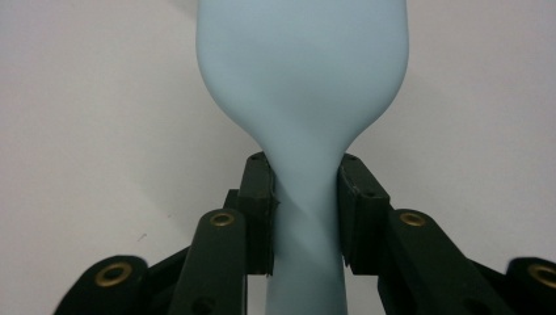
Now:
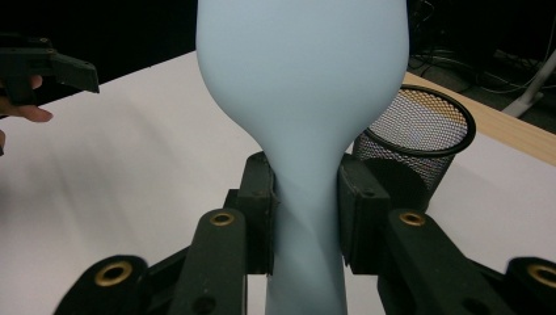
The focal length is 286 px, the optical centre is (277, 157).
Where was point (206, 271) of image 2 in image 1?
on the gripper
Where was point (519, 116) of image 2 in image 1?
out of view
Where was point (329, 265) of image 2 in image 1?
on the gripper
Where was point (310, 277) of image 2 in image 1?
moved
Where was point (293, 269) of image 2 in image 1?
moved
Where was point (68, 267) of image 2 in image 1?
out of view
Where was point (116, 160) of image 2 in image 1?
out of view
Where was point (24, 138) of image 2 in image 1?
out of view
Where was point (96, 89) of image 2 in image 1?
out of view
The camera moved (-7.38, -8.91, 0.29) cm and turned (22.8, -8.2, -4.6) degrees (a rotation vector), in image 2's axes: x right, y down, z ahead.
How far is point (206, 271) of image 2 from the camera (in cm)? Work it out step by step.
Same point in image 1: it moves with the camera, so can't triangulate
Depth ≈ 5.3 cm
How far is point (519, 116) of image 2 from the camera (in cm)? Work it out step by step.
Same point in image 1: out of view, so can't triangulate
Depth ≈ 132.6 cm
